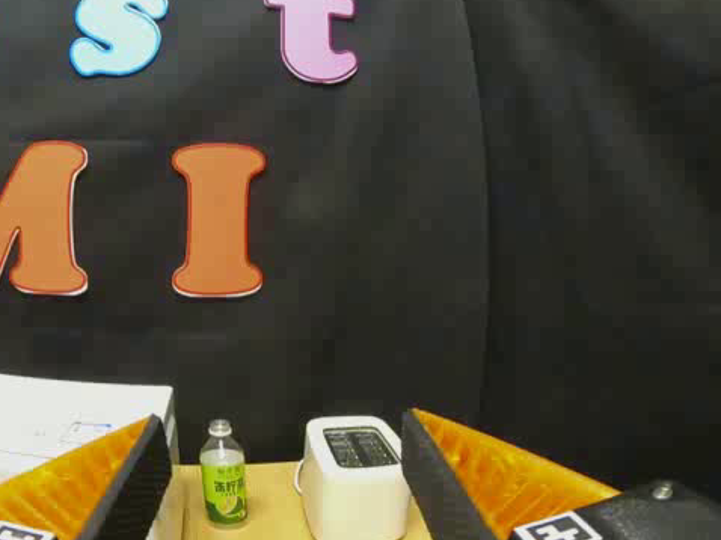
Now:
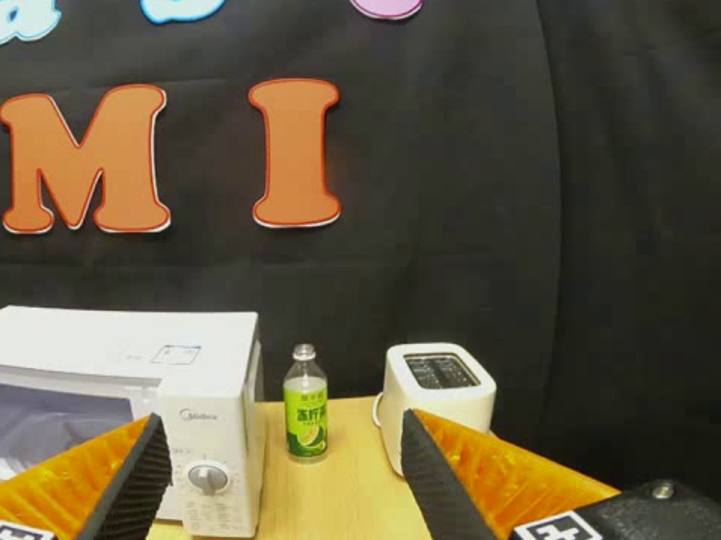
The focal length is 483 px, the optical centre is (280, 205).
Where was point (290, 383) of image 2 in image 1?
[206, 455]
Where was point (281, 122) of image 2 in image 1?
[204, 190]
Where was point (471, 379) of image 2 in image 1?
[390, 455]
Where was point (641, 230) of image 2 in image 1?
[571, 300]
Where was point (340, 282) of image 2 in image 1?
[258, 352]
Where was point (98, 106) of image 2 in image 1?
[18, 161]
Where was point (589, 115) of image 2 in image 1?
[521, 183]
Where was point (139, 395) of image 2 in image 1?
hidden
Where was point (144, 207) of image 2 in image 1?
[60, 269]
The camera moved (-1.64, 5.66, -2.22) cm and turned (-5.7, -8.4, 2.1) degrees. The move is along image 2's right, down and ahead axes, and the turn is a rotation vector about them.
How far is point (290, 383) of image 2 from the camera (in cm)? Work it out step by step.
In image 1: (206, 455)
Lens distortion: too large to triangulate
Depth by eye ≈ 63.4 cm
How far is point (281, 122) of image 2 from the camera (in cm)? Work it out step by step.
In image 1: (204, 190)
Lens distortion: too large to triangulate
Depth by eye ≈ 91.4 cm
